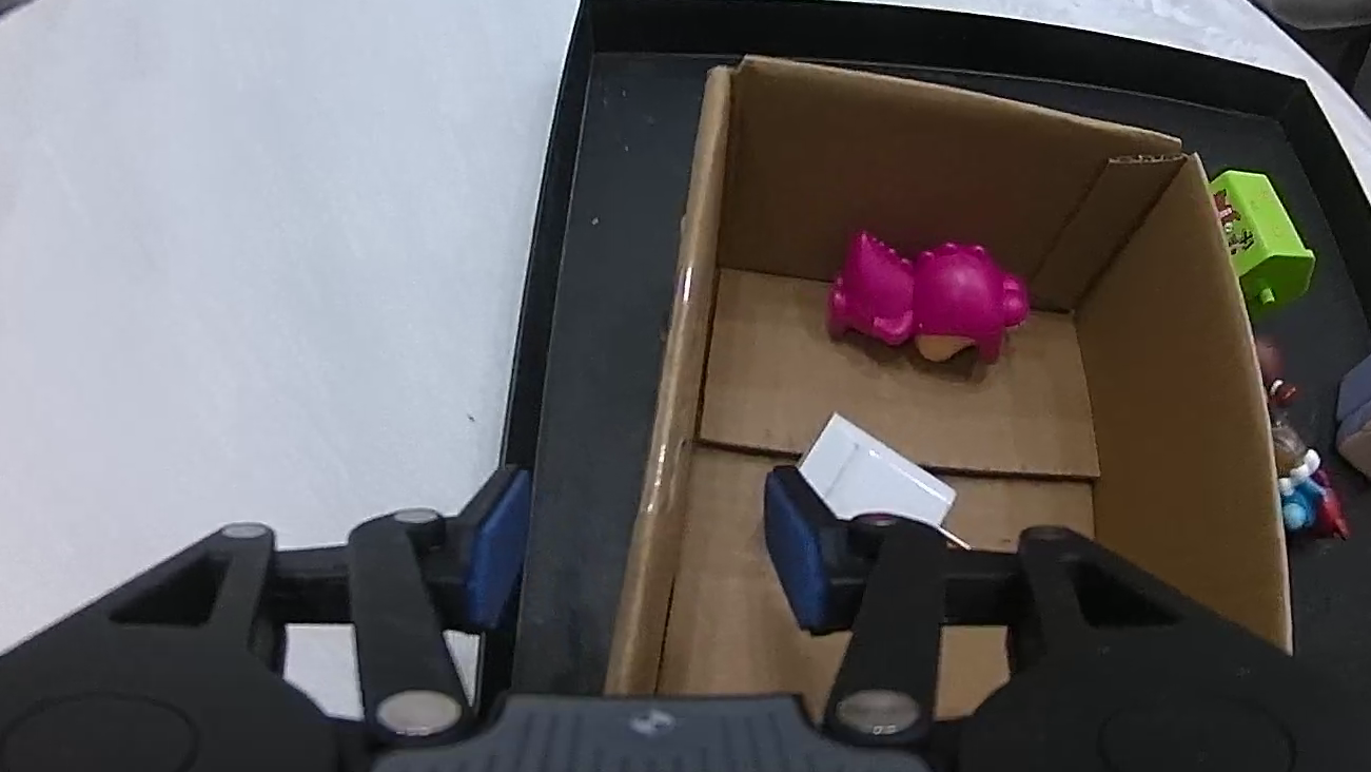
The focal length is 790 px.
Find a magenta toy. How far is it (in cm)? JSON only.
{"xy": [953, 300], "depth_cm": 23.2}
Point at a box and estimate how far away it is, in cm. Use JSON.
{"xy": [1117, 423], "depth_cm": 22.7}
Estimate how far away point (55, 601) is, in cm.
22.3
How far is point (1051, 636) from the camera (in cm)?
6.8
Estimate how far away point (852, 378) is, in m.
0.258
